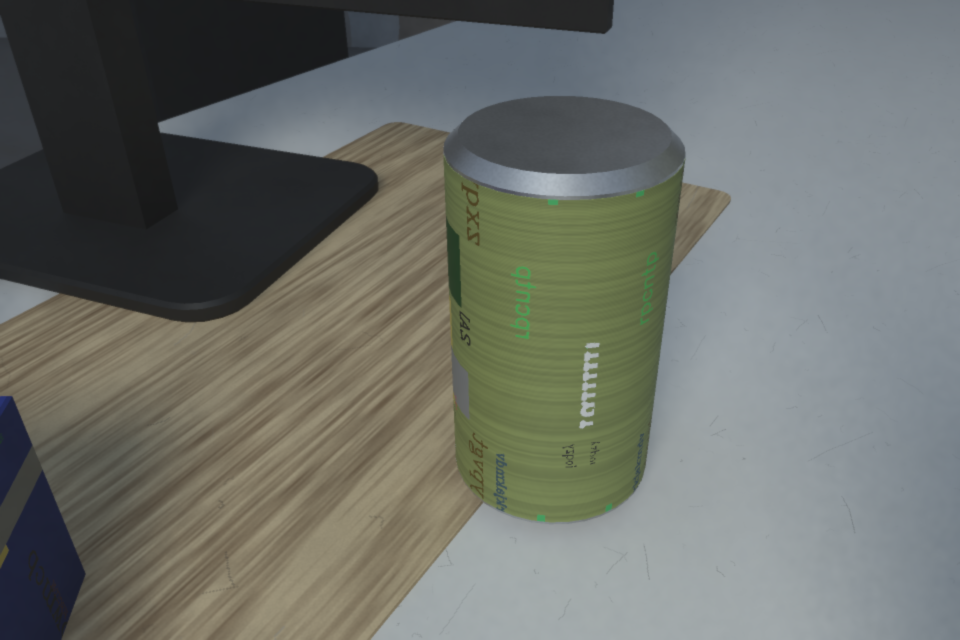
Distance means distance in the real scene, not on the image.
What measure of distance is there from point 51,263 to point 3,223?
0.201ft

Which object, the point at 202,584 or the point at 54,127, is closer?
the point at 202,584

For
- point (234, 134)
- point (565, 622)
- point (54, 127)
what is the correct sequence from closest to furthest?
point (565, 622), point (54, 127), point (234, 134)

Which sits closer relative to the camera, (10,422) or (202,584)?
(10,422)

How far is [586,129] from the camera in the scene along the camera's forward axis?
229mm

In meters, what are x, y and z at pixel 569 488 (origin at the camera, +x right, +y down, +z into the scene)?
(0.028, 0.052, 0.257)

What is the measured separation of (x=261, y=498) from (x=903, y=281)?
30.8 centimetres

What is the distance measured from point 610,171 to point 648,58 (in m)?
0.540

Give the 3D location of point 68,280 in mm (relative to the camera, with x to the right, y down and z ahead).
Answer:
(-190, -18, 387)

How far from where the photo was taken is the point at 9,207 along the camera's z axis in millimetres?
452

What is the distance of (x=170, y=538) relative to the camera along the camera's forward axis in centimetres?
26.9

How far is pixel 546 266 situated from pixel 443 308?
0.555ft

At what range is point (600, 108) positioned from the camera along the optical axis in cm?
24.2

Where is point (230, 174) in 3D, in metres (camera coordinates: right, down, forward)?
(-0.144, -0.084, 0.484)

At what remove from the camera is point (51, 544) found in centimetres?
23.5

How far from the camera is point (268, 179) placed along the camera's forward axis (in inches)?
18.80

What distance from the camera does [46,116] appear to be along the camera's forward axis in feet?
1.352

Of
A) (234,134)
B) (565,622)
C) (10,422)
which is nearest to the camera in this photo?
(10,422)

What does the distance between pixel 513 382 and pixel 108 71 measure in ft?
0.877

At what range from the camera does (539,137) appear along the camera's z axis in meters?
0.224

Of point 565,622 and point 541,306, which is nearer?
point 541,306

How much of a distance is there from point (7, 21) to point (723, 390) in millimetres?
362

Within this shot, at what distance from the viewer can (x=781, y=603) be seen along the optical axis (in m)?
0.247
